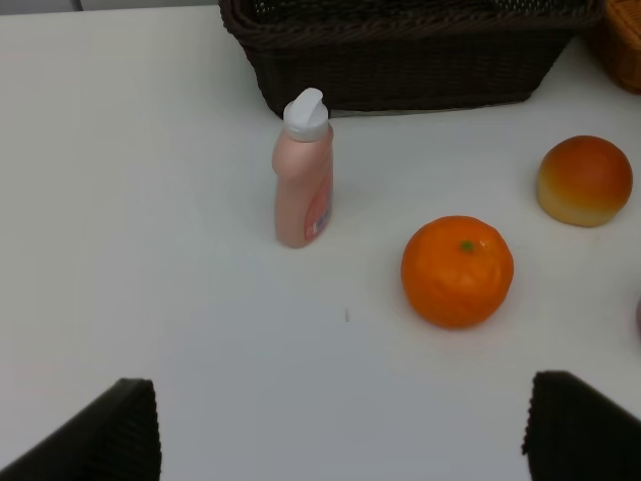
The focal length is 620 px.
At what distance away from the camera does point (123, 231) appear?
455mm

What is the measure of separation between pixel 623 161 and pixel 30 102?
18.72 inches

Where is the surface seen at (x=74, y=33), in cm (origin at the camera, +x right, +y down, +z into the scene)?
(-23.2, -19.6, 58.9)

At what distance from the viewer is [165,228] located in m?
0.459

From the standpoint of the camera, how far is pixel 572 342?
1.351 ft

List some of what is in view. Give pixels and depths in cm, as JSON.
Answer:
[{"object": "pink bottle", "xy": [305, 169], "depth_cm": 39.4}]

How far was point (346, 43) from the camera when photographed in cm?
45.6

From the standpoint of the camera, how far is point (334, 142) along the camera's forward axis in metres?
0.517

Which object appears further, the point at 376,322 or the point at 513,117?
the point at 513,117

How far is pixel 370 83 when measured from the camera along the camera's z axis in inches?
19.76

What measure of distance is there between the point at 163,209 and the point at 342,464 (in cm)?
22.9

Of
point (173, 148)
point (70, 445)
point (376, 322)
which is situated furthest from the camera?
point (173, 148)

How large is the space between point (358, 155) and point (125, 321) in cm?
22.4

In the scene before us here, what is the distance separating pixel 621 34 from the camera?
52.6 centimetres

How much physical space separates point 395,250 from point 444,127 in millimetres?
136

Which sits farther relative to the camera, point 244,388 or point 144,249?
point 144,249

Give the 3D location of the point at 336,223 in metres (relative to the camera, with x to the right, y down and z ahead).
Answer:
(0.012, -0.013, 0.467)

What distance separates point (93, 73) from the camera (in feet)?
1.820
